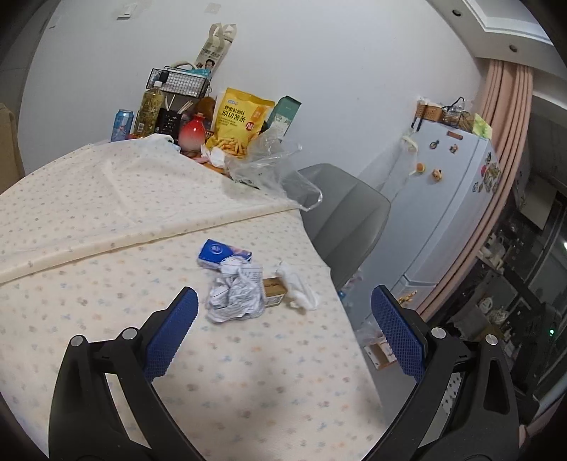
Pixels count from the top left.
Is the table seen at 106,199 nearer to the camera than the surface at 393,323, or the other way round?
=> surface at 393,323
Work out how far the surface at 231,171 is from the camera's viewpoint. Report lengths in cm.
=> 48
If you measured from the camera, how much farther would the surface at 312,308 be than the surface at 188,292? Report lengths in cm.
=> 17
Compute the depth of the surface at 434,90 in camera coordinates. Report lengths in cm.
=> 99
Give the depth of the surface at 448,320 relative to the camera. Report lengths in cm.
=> 165
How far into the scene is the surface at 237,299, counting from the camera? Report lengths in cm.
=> 21
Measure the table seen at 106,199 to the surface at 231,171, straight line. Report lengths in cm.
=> 28
